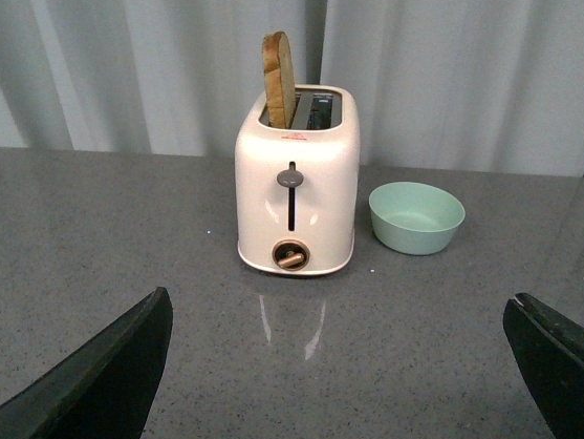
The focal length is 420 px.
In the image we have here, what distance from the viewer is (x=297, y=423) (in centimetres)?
32.6

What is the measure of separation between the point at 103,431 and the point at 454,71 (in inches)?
26.40

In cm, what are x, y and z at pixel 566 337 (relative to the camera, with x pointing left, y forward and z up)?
(-5.3, 8.0, -2.3)

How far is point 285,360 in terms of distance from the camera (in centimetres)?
37.8

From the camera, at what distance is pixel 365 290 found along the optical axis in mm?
459

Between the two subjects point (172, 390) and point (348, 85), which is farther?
point (348, 85)

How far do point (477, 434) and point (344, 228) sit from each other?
0.704ft

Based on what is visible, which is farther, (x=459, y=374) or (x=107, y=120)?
(x=107, y=120)

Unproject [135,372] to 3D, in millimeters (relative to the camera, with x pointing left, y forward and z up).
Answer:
(31, 83, -30)

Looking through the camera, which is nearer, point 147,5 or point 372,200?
point 372,200

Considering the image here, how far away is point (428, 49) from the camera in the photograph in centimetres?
61.3

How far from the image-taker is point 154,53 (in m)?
0.646

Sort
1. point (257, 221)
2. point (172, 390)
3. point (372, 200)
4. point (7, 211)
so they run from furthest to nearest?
point (7, 211) → point (372, 200) → point (257, 221) → point (172, 390)

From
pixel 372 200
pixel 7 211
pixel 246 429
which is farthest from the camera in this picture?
pixel 7 211

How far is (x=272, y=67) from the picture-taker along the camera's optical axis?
42.2cm

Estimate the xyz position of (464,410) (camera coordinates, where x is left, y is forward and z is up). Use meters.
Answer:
(-0.141, 0.336, -0.155)

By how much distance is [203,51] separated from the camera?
66.6 cm

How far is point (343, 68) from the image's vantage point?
0.635m

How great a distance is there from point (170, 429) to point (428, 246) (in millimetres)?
336

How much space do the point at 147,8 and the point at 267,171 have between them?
388mm

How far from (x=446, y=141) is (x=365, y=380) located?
18.58 inches

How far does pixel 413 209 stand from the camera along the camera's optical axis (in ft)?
1.897

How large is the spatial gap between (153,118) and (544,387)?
72.7cm
